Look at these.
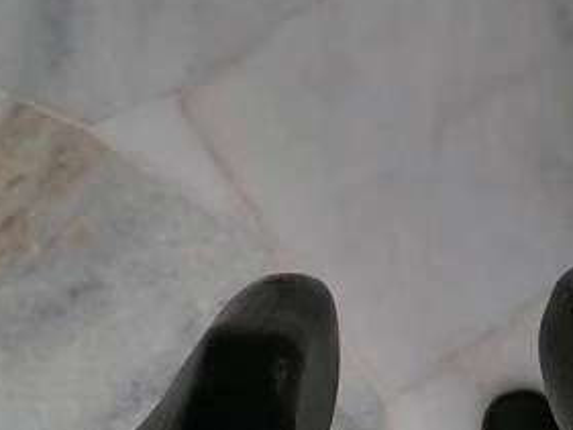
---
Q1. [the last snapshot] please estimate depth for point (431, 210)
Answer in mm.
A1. roughly 677mm

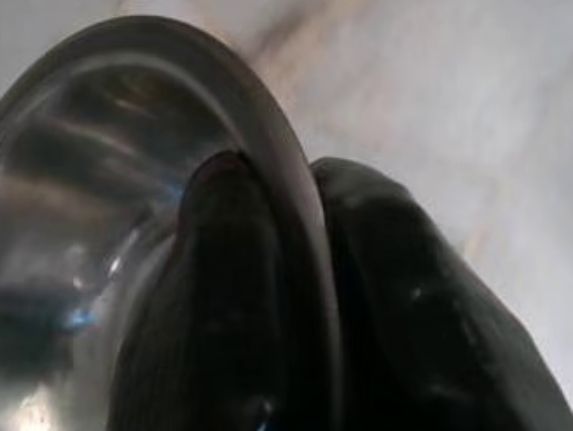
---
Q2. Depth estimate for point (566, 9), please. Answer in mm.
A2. roughly 675mm

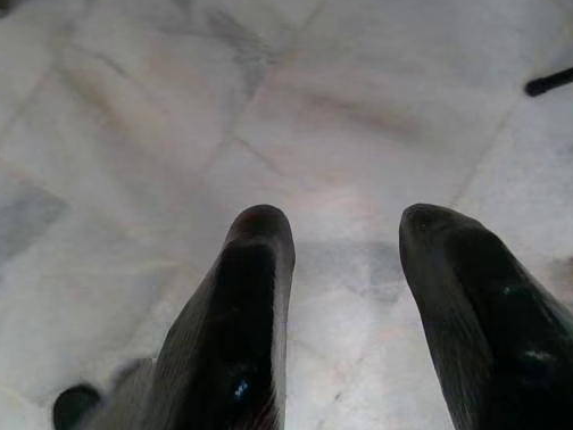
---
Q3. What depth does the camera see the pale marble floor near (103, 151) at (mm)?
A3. roughly 657mm

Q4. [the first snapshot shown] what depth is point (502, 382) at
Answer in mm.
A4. roughly 649mm

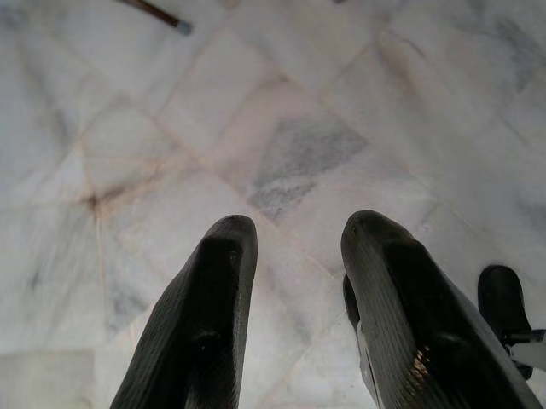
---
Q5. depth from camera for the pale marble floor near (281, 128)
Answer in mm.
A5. roughly 716mm

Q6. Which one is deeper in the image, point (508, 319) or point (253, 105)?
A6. point (253, 105)

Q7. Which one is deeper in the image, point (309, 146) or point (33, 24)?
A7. point (33, 24)

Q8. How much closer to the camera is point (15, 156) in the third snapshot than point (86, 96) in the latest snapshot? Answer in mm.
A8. 171mm

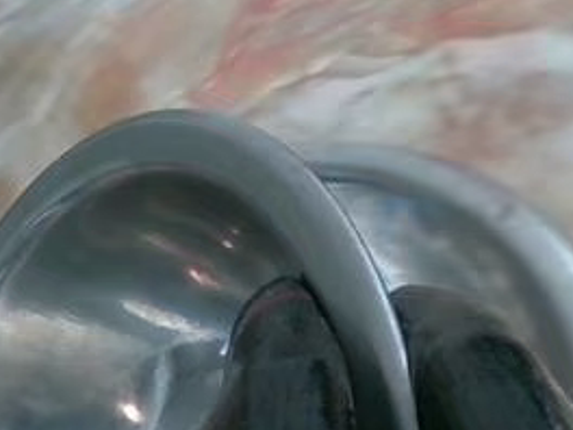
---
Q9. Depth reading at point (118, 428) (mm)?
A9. roughly 161mm

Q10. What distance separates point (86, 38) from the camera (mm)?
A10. roughly 432mm

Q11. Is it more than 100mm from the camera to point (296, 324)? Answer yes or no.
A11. no

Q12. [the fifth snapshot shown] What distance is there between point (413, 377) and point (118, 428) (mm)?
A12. roughly 100mm

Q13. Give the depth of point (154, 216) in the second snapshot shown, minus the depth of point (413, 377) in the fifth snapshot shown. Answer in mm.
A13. 72mm

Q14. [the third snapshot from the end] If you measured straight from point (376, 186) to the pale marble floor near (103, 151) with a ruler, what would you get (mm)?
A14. roughly 396mm

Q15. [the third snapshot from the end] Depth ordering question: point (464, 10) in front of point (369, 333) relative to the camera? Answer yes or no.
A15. no

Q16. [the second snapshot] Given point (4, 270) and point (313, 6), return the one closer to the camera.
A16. point (4, 270)

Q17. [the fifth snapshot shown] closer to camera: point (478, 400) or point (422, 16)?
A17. point (478, 400)

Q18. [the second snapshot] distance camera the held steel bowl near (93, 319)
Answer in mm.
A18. roughly 161mm

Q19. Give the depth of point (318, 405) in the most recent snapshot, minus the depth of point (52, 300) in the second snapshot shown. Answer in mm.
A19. -93mm

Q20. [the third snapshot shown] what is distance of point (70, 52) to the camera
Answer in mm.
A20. roughly 675mm

